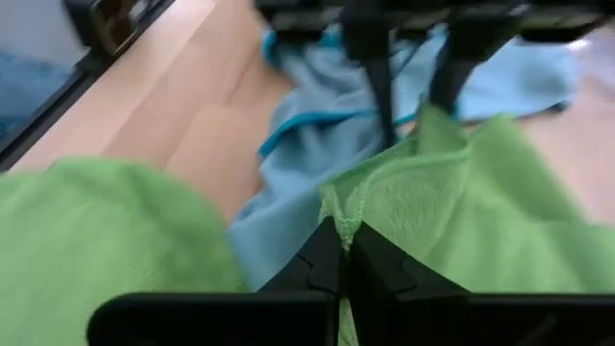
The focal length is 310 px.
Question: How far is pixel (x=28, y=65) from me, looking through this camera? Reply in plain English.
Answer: The camera is 26.5 cm from pixel (x=28, y=65).

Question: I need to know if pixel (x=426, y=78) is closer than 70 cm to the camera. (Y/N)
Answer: Y.

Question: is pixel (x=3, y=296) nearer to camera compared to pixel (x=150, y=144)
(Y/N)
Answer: Y.

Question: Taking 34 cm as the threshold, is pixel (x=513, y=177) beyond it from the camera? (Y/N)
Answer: N.

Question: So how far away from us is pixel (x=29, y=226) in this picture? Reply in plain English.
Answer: Roughly 16.1 cm from the viewpoint.

